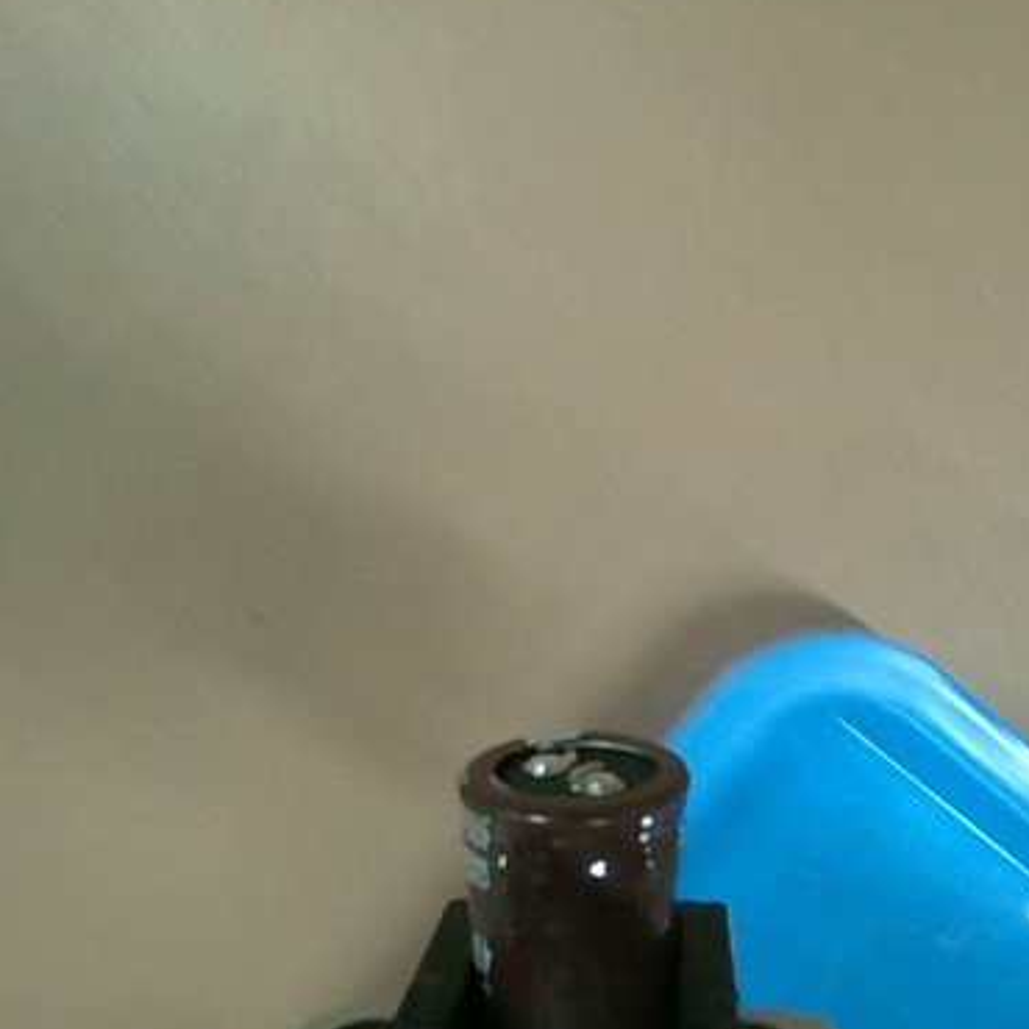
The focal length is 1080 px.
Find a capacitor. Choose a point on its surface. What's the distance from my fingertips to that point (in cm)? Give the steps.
Where the fingertips would meet: pixel (583, 1003), depth ~ 16.4 cm
Capacitor: pixel (579, 985), depth ~ 13.3 cm
Ahead = object depth - fingertip depth = 13.3 - 16.4 = -3.1 cm
Right of the fingertips ~ 0.1 cm
Down from the fingertips ~ -1.4 cm
Straight-line distance = sqrt(ahead**2 + right**2 + down**2) = sqrt((-3.1)**2 + 0.1**2 + (-1.4)**2) = 3.4 cm
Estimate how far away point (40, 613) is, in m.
0.264
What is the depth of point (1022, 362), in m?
0.259
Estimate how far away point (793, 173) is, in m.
0.253
